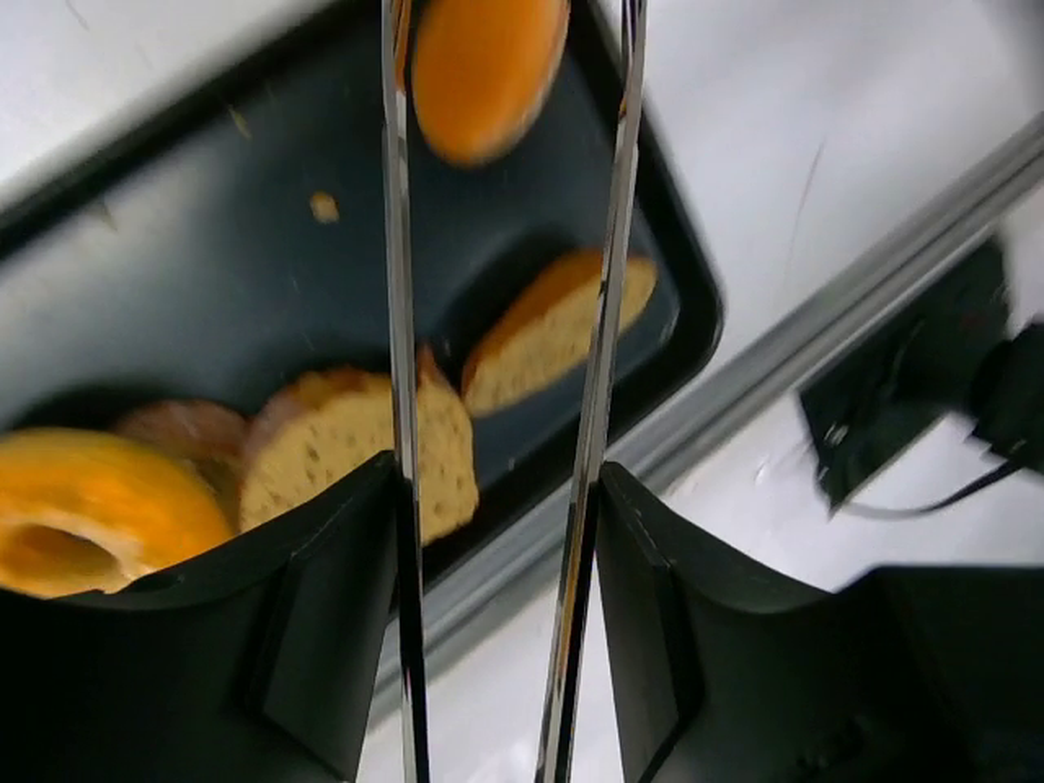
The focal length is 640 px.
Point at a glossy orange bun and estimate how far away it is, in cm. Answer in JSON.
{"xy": [486, 56], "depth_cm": 23.2}
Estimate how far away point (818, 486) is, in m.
0.46
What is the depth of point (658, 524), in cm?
10.0
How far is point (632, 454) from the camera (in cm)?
38.6
